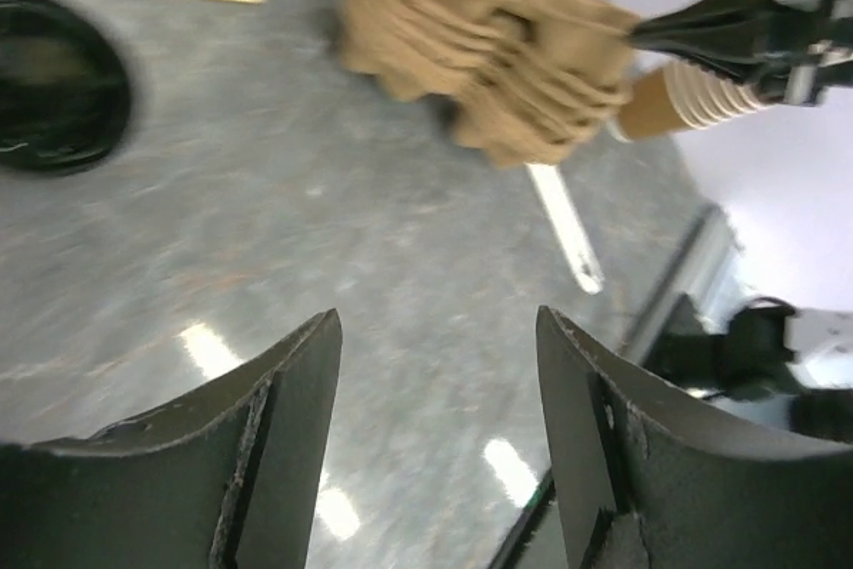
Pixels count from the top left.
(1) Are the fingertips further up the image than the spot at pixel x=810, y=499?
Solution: Yes.
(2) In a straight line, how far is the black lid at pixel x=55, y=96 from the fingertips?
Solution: ~26.1 cm.
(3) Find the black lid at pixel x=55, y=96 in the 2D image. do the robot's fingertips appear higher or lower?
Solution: Lower.
